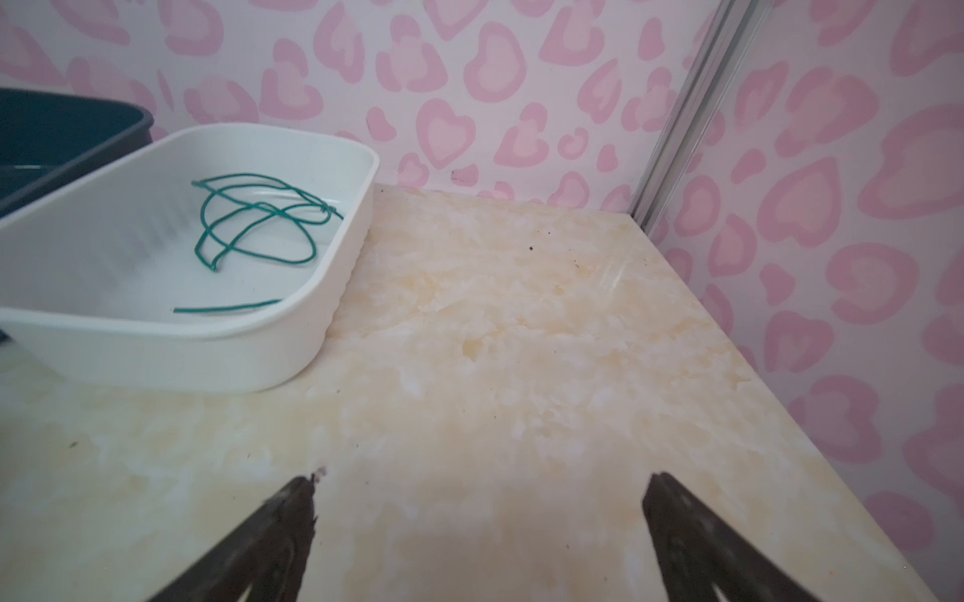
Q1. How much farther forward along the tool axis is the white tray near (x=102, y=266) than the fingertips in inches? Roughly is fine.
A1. 6

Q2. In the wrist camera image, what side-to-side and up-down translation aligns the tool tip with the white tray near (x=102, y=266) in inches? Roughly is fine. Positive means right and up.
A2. [-9, 0]

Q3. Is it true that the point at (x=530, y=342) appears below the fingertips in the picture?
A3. no

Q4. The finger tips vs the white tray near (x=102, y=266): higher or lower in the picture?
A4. lower

